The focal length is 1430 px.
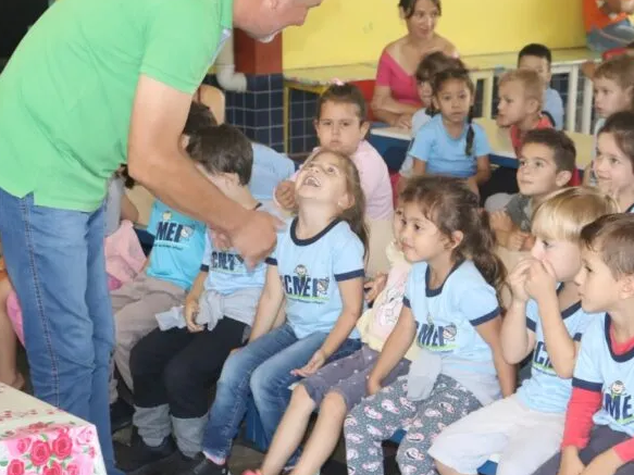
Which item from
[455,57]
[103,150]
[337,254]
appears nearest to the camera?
[103,150]

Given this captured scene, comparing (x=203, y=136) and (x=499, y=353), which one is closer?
(x=499, y=353)

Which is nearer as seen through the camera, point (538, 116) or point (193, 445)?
point (193, 445)

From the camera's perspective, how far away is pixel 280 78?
8.79m

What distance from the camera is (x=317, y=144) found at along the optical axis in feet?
28.6

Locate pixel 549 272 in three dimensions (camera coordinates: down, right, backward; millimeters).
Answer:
(81, 543, -3319)

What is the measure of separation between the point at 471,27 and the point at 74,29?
682 cm

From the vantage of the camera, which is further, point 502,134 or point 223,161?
point 502,134

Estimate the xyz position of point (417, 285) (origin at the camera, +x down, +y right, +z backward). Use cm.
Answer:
(13, 26, -376)

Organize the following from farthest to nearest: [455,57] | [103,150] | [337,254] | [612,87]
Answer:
[455,57] → [612,87] → [337,254] → [103,150]

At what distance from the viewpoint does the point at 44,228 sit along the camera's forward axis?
3188 mm

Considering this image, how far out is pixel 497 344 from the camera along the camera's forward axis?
3630mm

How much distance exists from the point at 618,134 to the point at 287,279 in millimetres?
1069

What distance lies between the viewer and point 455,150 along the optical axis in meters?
5.93

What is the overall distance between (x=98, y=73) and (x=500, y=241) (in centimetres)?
175

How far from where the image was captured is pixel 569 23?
10114mm

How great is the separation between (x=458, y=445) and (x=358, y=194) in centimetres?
102

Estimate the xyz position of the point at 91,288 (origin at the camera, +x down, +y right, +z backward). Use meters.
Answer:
(0.12, -0.53, -3.38)

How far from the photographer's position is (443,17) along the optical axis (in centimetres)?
950

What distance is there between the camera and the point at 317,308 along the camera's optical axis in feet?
13.6

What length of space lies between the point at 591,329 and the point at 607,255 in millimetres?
192

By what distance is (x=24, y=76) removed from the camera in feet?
10.3

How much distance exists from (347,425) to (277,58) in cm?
530
